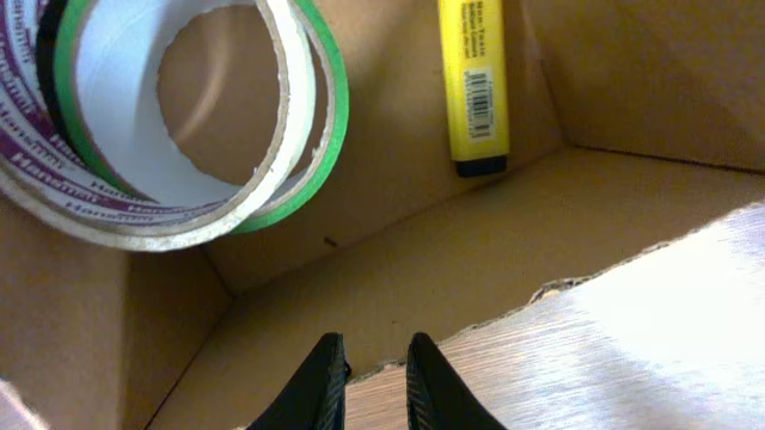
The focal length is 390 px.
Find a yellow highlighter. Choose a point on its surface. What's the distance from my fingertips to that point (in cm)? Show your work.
Where the fingertips would meet: pixel (380, 353), depth ≈ 9.5 cm
Yellow highlighter: pixel (471, 17), depth ≈ 15.7 cm
Forward = object depth - fingertip depth = 15.7 - 9.5 = 6.2 cm
Right of the fingertips ≈ 3.7 cm
Down from the fingertips ≈ -11.5 cm
Total distance = √(forward² + right² + down²) = √(6.2² + 3.7² + (-11.5)²) = 13.6 cm
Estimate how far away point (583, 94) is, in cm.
15.8
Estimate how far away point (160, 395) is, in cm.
12.9
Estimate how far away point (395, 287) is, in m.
0.134
